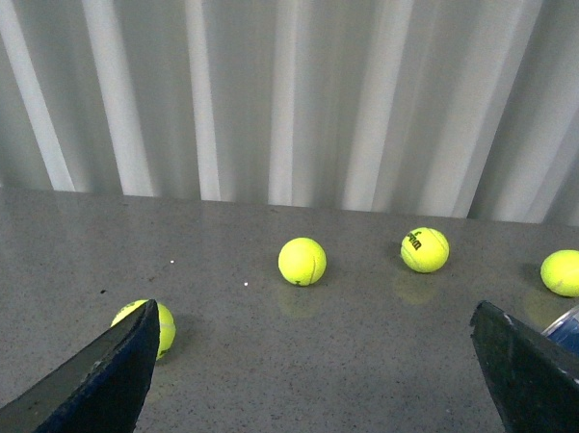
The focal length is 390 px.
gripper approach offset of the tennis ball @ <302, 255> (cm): 36.3
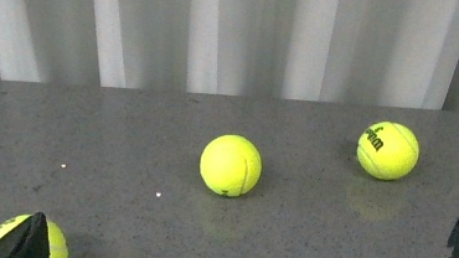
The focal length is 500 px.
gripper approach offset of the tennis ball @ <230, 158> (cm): 36.1
